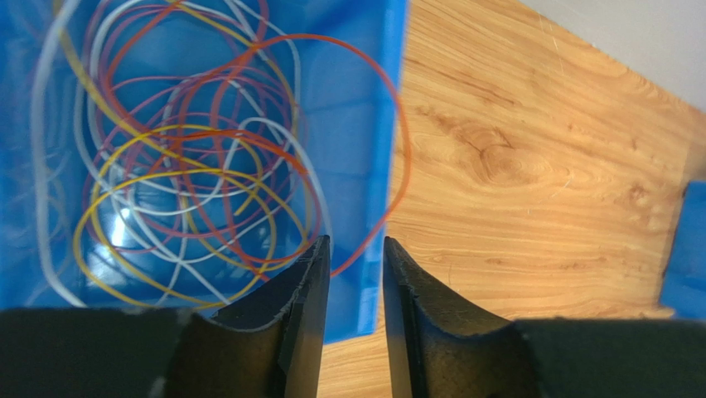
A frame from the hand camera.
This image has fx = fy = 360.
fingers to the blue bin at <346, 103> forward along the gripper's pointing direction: 8 cm.
